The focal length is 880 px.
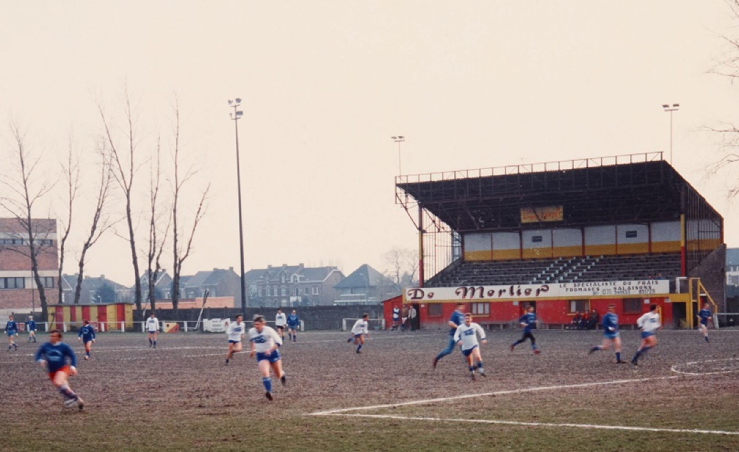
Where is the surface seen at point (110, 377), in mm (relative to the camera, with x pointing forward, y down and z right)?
(25310, 4281, -7296)

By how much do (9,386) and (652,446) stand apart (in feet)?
56.7

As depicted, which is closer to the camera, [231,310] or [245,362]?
[245,362]

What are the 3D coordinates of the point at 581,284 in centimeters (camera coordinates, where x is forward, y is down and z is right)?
(5451, 367, 1326)

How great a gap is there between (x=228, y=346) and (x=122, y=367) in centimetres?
1226

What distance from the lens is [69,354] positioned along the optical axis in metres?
17.7

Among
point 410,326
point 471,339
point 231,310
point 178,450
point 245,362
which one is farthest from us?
point 231,310

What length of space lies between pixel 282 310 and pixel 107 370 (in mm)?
27007

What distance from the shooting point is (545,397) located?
1773 centimetres

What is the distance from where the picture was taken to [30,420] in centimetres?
1605

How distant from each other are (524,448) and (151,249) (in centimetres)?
6623

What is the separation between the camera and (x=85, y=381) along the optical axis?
24.0m

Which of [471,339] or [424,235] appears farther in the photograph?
[424,235]

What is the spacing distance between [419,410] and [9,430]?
701 cm

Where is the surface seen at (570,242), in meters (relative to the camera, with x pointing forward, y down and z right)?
(63.19, 1.18, 14.55)

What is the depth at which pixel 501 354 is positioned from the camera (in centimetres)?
3201

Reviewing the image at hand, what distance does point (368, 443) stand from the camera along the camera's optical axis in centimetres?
1270

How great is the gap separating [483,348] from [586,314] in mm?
19235

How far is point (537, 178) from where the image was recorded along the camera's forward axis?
5963 cm

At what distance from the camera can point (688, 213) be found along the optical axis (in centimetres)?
5720

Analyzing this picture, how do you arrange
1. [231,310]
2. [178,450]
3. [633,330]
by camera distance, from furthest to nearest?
1. [231,310]
2. [633,330]
3. [178,450]

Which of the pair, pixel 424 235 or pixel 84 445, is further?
pixel 424 235

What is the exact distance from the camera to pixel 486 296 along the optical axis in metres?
57.4
